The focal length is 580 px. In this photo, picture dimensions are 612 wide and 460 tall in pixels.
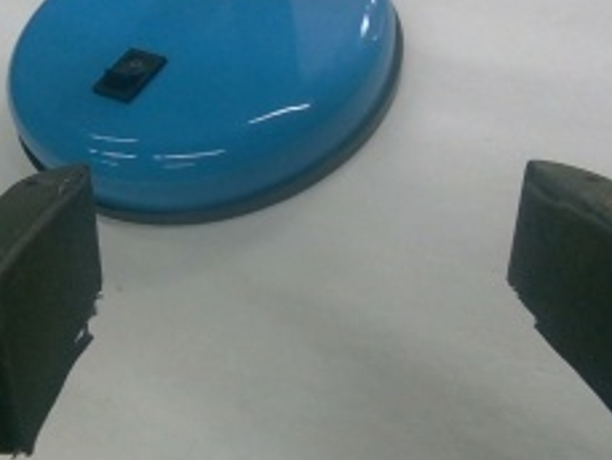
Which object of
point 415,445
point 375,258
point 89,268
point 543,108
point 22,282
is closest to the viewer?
point 22,282

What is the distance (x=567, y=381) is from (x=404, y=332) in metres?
0.04

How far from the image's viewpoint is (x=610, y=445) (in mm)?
132

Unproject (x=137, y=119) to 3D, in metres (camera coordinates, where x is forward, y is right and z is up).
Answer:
(0.170, -0.051, 0.033)

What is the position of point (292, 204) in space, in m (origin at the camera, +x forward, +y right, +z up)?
(0.177, -0.004, 0.008)

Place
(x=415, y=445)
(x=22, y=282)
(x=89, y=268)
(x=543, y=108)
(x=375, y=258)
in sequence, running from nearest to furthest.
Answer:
1. (x=22, y=282)
2. (x=89, y=268)
3. (x=415, y=445)
4. (x=375, y=258)
5. (x=543, y=108)

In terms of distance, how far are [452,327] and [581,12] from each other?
0.432 feet

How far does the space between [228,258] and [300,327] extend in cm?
3.1

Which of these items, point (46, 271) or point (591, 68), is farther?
point (591, 68)

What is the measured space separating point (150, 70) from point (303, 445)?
0.12 meters

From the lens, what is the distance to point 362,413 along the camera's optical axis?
141 mm

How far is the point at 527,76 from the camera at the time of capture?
194mm

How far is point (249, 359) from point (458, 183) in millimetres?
79

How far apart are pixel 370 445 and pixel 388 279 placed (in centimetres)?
4.3

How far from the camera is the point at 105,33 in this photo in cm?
19.3

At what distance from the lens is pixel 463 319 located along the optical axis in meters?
0.15

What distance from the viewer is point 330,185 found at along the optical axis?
179mm

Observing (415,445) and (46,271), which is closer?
(46,271)

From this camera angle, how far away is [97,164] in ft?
0.55

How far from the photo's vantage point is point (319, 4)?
7.47 inches

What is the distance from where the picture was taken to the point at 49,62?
0.19 metres

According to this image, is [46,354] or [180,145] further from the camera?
[180,145]

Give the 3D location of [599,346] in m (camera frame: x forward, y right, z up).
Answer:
(0.085, 0.041, -0.016)
